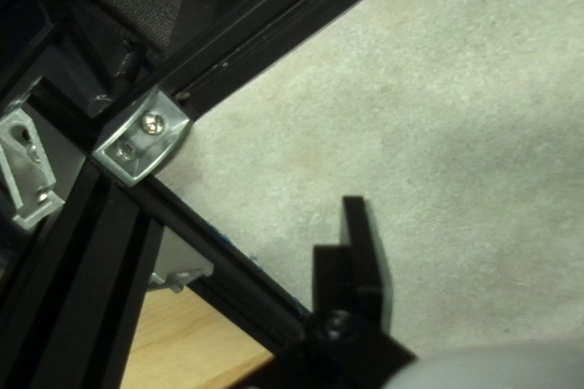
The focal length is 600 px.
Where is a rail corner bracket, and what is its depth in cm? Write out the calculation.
Location: (144, 136)
Edge pixels: (108, 169), (175, 103)
Span in pixels = sqrt((175 - 108)^2 + (169 - 103)^2) = 94 px
Actual span: about 3.5 cm
Distance from the camera = focal length * actual span / span in pixels = 600 * 3.5 / 94 = 22.3 cm
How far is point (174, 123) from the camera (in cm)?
22.8
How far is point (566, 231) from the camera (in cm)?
26.8
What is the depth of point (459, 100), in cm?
22.7
